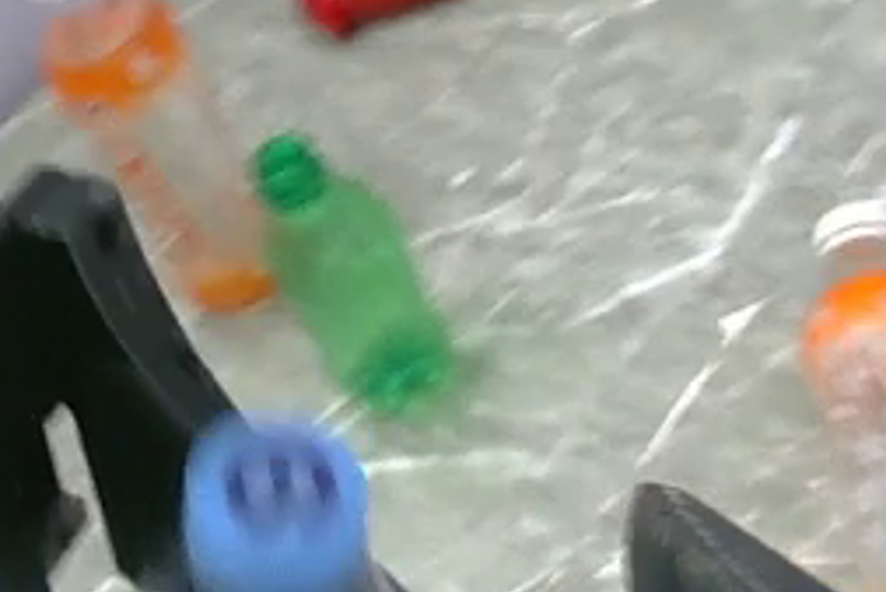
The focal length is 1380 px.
Taking the orange bottle located at (113, 47) as reference, does the green cap located at (292, 176) lie to the right or left of it in the picture?
right

To get to the green bottle located at (348, 267), must the orange bottle located at (113, 47) move right or left in the picture?
right

Going by the picture alone, is the orange bottle located at (113, 47) up or down from the green bottle located at (348, 267)? One word.
up

In this photo, which way must the orange bottle located at (113, 47) travel vertically to reach the green cap located at (292, 176): up or down?
down

If the fingers spread to 20 mm, is the green bottle located at (348, 267) too wide for them? Yes or no?
yes

